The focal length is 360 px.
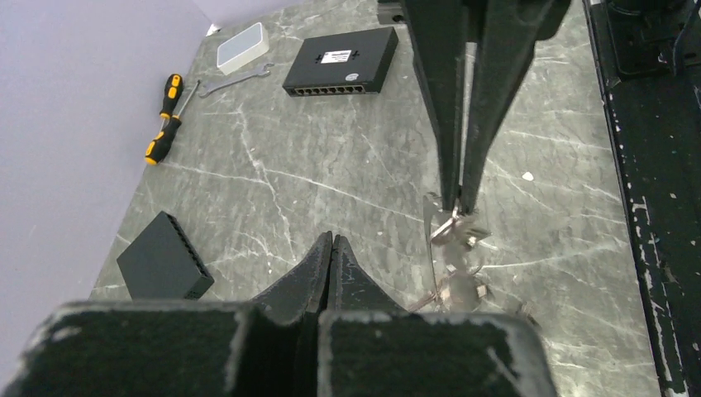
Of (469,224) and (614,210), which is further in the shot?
(614,210)

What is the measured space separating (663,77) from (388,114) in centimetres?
28.1

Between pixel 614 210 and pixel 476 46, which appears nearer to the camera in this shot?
pixel 476 46

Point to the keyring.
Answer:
(452, 232)

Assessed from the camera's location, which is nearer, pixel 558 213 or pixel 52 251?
pixel 558 213

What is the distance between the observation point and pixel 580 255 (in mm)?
304

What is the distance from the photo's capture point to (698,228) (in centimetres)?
27.7

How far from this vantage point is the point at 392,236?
0.387 metres

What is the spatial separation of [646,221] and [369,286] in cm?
31.6

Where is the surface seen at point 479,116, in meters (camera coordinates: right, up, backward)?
(0.044, 0.029, -0.121)

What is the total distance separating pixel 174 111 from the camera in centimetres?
70.0

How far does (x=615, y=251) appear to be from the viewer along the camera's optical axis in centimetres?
29.5

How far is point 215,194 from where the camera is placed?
541 millimetres

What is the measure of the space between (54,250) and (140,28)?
0.430m

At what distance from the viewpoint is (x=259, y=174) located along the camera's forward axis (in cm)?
51.9

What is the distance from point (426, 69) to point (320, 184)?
35.0 cm

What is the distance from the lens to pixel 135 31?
0.664 meters

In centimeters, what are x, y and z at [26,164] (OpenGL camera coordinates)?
(-46.3, 5.2, -50.5)
